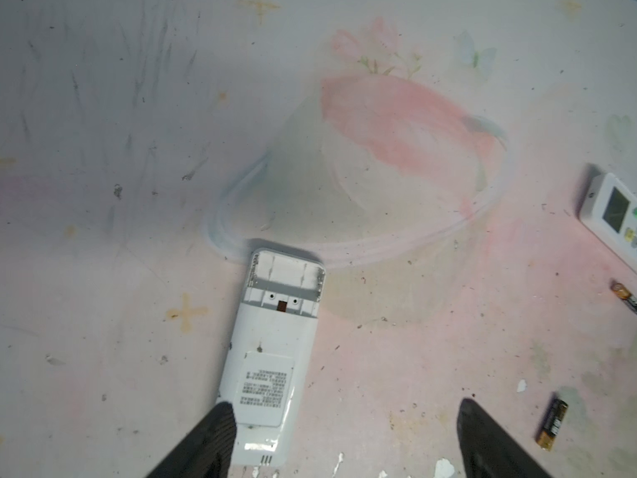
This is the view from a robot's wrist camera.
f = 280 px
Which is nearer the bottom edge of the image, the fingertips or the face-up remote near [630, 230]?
the fingertips

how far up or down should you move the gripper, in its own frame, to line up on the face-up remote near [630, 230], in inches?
0.9 in down

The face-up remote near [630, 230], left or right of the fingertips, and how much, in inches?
11.6 in right

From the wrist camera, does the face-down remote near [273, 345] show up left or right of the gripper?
left

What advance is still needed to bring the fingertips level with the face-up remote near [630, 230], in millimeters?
about 198 mm

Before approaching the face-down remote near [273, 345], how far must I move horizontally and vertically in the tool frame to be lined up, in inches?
1.7 in left, 1.9 in down

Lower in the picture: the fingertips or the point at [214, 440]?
the point at [214, 440]

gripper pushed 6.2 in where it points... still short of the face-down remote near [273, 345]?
no

